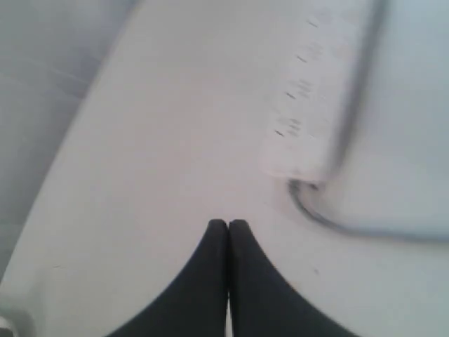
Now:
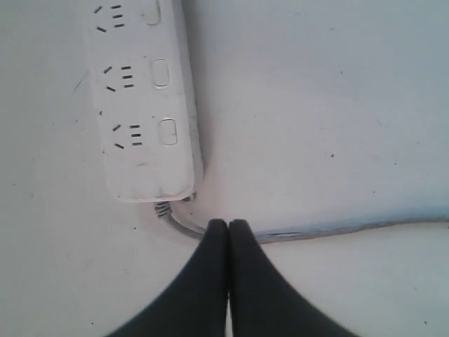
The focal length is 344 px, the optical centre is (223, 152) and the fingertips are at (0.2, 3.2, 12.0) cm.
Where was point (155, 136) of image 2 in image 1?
[306, 129]
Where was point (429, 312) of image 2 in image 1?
out of view
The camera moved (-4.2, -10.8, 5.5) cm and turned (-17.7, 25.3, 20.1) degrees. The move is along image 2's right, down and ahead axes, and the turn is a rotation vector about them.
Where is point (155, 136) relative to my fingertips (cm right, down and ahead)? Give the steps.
Same point in image 1: (306, 129)
Lens distortion: small
Corrected for the turn = (306, 129) rotated by (17.7, -25.3, -20.1) degrees = (120, 15)
Shift in y = 15 - 136 = -121 px
Pixels from centre = 15 - 152 = -137 px
Depth = (focal length * move down - pixels from centre * move ahead) / shift = (344 * (-10.8) - (-137) * 5.5) / (-121) = (-3715.2 - (-753.5)) / (-121) = -2961.7 / (-121) = 24.5 cm
Right of the camera = (x - centre x) * depth / focal length = (155 - 223) * 24.5 / 344 = -4.8 cm
Down from the camera = (y - centre y) * depth / focal length = (136 - 152) * 24.5 / 344 = -1.1 cm
From the fingertips = (right, down, depth) - fingertips = (-4.8, -1.1, 24.5) - (0.2, 3.2, 12.0) = (-5.0, -4.3, 12.5) cm
Between the fingers? no
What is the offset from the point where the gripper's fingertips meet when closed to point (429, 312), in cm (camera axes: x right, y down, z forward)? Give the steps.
Same point in image 1: out of view, so can't triangulate
Depth by eye ≈ 23.0 cm
Right of the camera ≈ 13.6 cm
Down from the camera ≈ 10.5 cm
From the fingertips = (right, down, depth) - fingertips = (13.6, 10.5, 23.0) - (0.2, 3.2, 12.0) = (13.4, 7.3, 11.0) cm
Between the fingers? no
